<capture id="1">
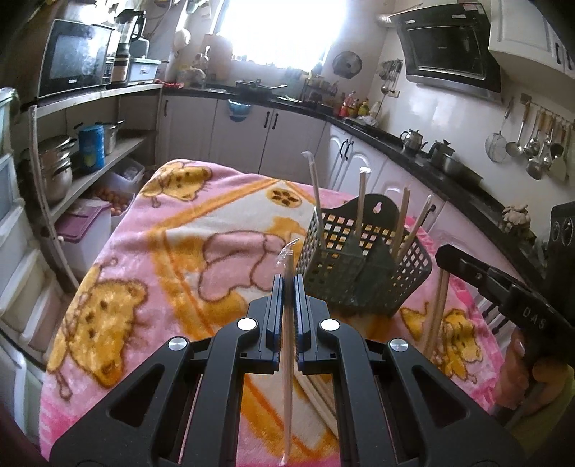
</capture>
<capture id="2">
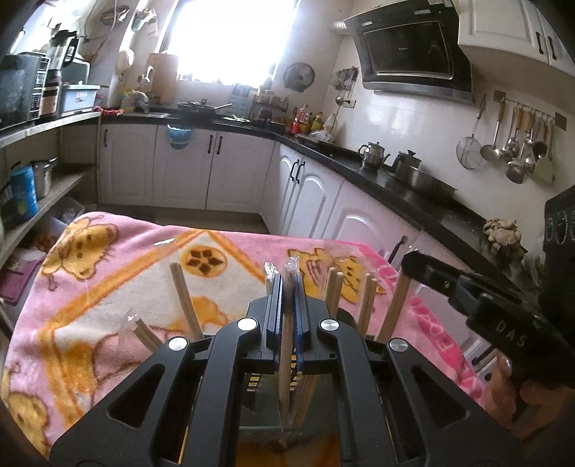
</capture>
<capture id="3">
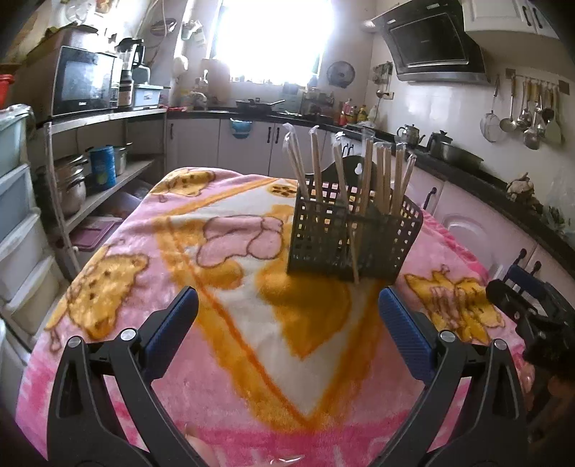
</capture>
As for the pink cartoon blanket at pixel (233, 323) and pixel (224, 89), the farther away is pixel (224, 89).
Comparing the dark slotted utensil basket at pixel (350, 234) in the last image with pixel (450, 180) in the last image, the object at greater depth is pixel (450, 180) in the last image.
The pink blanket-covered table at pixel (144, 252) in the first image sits 29.5 centimetres from the camera.
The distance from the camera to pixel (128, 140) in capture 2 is 108.3 centimetres.
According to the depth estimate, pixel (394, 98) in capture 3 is 152.6 centimetres from the camera.
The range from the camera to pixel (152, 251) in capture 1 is 30.1 centimetres.
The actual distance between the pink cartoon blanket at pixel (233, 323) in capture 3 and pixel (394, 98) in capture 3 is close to 206.5 centimetres.
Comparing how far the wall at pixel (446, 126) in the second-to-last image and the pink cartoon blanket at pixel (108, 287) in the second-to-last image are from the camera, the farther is the wall.
